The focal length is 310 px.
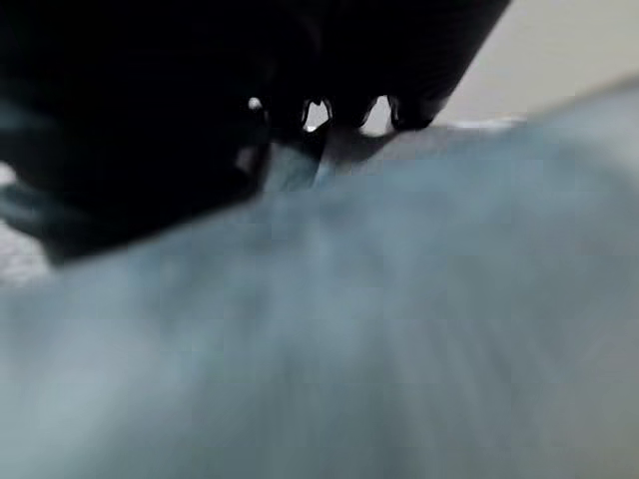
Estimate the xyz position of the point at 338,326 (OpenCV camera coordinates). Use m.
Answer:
(0.007, 0.014, 0.062)

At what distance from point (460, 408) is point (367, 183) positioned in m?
0.053

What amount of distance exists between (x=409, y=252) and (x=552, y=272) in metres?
0.028

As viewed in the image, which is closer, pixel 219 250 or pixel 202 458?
pixel 202 458

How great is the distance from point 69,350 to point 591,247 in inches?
4.23

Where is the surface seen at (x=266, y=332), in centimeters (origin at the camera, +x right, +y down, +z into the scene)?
(-0.8, 1.5, 6.2)

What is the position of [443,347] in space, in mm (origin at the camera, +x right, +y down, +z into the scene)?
(26, 17, 58)

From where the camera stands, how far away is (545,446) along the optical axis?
0.050 m

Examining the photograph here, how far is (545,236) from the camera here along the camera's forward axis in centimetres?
6.9

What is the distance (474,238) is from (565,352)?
0.027 metres

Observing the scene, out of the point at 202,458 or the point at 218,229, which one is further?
the point at 218,229

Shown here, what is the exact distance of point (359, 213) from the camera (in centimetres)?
7.7

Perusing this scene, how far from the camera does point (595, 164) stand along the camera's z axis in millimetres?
77

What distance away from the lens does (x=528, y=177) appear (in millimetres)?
77

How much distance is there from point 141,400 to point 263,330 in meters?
0.024

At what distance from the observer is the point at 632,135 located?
0.079 meters

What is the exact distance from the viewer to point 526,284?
64 mm

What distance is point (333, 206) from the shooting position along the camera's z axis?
7.8 centimetres

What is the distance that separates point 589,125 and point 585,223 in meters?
0.032

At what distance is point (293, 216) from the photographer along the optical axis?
78 millimetres
